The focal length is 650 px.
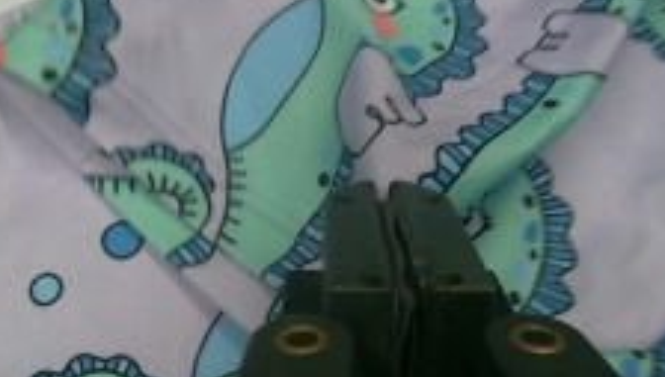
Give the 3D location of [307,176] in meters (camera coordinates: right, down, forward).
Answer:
(-0.005, -0.002, 0.129)

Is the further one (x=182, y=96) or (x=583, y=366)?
(x=182, y=96)

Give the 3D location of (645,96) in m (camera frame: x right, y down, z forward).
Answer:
(0.070, -0.021, 0.144)

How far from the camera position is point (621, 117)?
5.65 inches

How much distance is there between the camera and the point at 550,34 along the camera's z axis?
15.1 cm

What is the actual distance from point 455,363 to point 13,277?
0.087 meters

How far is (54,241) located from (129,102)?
32mm

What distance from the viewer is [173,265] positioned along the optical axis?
125mm

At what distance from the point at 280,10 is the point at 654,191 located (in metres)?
0.088

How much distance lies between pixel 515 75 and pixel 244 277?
0.247 feet

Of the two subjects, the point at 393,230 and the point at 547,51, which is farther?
the point at 547,51

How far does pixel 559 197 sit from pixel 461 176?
22mm

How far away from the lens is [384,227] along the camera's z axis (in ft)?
0.307

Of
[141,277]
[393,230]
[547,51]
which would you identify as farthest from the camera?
[547,51]

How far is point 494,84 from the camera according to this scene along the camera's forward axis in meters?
0.145

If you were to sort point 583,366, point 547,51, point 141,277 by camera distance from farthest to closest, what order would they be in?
point 547,51 → point 141,277 → point 583,366

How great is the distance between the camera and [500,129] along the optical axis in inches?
5.46

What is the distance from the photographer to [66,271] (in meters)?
0.122

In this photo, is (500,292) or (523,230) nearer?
(500,292)

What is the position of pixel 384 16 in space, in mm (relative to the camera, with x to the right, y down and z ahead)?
(12, -41, 154)

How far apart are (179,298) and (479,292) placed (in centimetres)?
6.6

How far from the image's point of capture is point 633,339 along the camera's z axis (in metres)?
0.124

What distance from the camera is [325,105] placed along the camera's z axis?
0.132 metres
